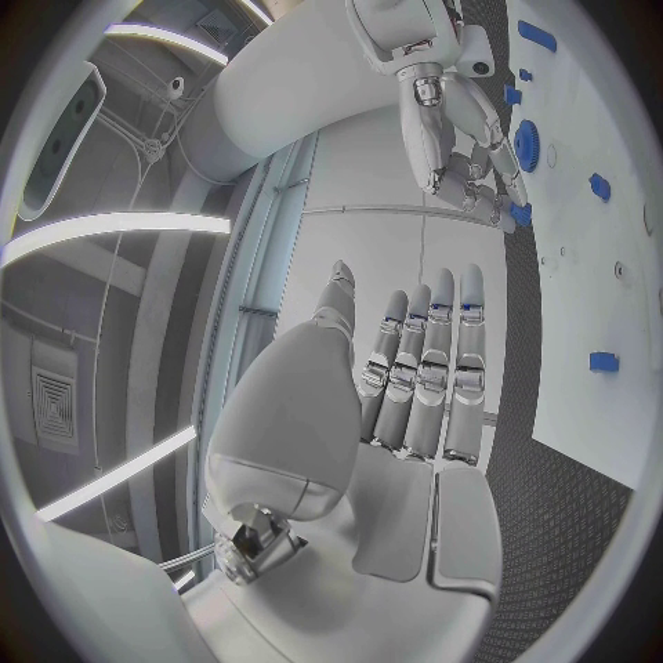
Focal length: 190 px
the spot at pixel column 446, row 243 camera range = 2.6 feet
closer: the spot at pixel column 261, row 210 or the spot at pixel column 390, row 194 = The spot at pixel column 390, row 194
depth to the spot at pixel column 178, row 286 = 5.1 feet
